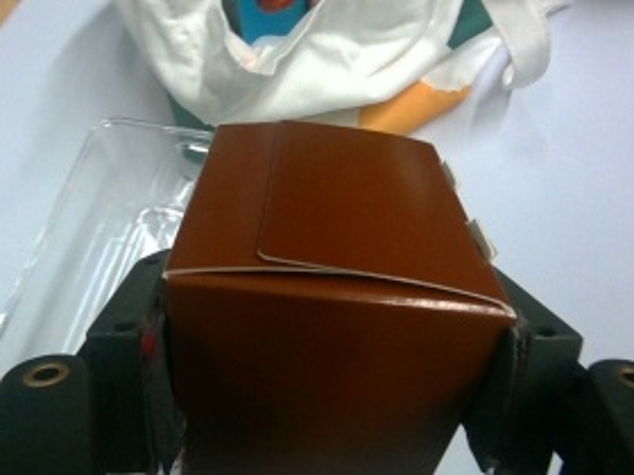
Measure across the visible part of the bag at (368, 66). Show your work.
Real size: about 22.1 cm
Edge pixels: (152, 66), (546, 66)
Apparent size = 546 - 152 = 394 px
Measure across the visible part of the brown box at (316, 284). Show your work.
Real size: about 5.3 cm
Edge pixels: (166, 276), (502, 296)
Apparent size = sqrt((502 - 166)^2 + (296 - 276)^2) = 337 px
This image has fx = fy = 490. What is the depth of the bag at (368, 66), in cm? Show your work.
Distance = focal length * real size / apparent size = 490 * 22.1 / 394 = 27.5 cm
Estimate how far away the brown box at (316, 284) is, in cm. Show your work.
Distance = focal length * real size / apparent size = 490 * 5.3 / 337 = 7.7 cm
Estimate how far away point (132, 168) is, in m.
0.318
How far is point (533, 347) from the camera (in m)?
0.074
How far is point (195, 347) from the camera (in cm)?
8.2
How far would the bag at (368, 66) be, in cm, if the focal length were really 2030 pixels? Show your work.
Distance = focal length * real size / apparent size = 2030 * 22.1 / 394 = 113.9 cm
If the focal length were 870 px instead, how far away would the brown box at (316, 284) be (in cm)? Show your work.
Distance = focal length * real size / apparent size = 870 * 5.3 / 337 = 13.7 cm
